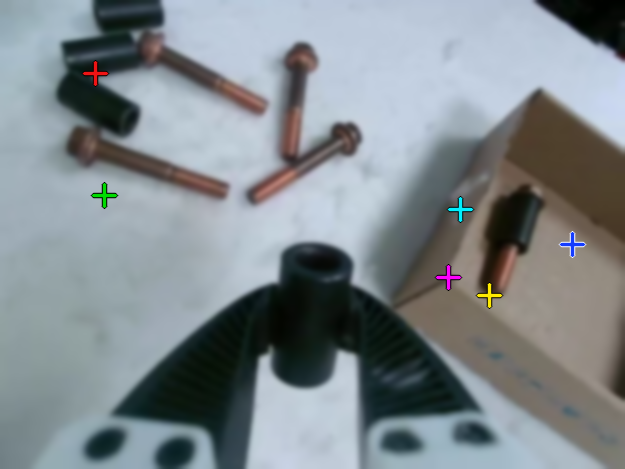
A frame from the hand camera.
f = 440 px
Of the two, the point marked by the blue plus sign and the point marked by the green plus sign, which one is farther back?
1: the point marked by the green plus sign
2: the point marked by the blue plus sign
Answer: 2
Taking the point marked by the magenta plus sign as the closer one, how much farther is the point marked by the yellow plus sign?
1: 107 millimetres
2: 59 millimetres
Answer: 2
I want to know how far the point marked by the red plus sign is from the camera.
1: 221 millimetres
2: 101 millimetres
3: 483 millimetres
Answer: 1
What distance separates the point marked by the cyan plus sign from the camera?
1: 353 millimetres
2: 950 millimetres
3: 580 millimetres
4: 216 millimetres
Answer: 4
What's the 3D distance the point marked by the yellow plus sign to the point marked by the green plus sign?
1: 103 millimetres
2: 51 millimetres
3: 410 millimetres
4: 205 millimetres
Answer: 4
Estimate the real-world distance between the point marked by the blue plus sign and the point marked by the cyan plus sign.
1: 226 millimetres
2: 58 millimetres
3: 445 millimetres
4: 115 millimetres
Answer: 4
